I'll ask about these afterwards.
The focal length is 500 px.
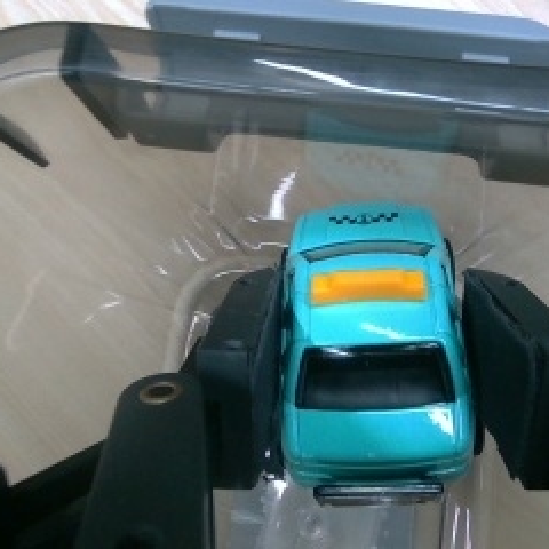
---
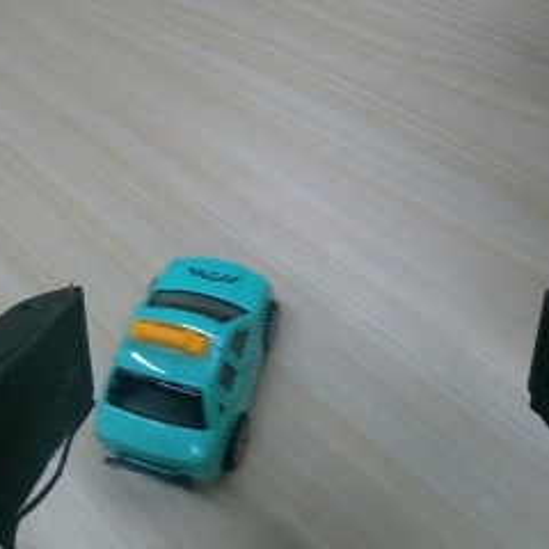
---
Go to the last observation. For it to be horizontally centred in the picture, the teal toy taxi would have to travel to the right.
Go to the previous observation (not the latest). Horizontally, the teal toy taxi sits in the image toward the right.
